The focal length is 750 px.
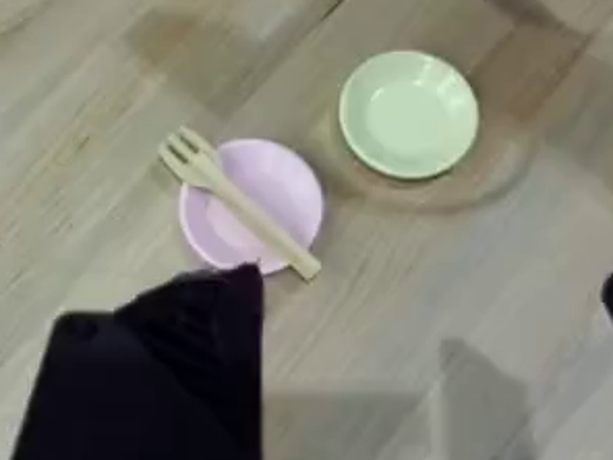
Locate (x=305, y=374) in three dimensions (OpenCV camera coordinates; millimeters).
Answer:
(-1, 76, 399)

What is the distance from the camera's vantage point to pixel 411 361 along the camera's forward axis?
1.328 feet

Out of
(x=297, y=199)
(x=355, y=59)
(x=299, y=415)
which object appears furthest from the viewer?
(x=355, y=59)

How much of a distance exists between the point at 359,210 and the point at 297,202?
0.118 feet

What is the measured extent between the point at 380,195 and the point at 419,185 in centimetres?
2.4

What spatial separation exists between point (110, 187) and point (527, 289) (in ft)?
0.782

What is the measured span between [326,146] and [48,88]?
0.548 feet

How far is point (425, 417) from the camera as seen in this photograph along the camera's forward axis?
1.301 ft

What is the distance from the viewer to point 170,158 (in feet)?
1.382

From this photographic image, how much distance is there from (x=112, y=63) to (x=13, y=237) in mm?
119

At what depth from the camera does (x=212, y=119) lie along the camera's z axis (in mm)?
439

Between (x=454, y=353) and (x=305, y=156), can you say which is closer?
(x=454, y=353)

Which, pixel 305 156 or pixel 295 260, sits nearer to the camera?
pixel 295 260

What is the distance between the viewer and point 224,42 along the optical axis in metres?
0.454

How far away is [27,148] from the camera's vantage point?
426 mm

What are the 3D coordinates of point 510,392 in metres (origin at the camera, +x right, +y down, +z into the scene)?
(0.107, 0.086, 0.404)

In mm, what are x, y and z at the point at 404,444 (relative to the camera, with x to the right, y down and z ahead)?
(50, 111, 392)

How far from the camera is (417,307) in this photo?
0.414 m

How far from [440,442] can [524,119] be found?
0.193 meters

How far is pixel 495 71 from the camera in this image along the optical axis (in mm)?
460

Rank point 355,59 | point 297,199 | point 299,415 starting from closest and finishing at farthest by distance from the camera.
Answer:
1. point 299,415
2. point 297,199
3. point 355,59

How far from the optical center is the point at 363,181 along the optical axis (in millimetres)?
433
